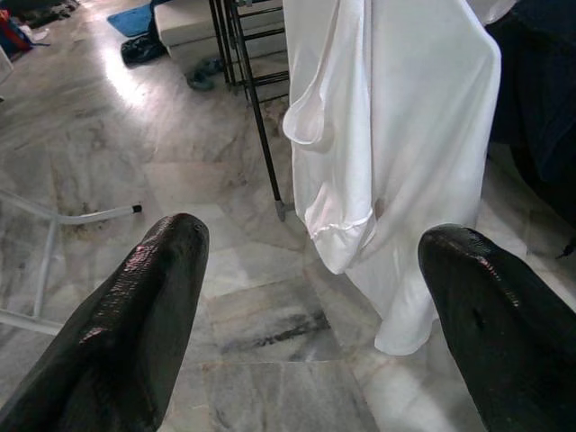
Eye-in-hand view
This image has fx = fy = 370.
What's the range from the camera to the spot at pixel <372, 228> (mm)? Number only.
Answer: 527
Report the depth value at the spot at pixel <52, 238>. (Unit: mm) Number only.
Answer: 919
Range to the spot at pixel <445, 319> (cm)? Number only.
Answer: 8.7
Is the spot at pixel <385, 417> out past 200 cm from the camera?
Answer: no
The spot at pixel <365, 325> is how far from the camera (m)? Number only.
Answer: 0.829
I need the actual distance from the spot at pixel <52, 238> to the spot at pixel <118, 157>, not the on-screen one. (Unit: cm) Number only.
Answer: 49.5
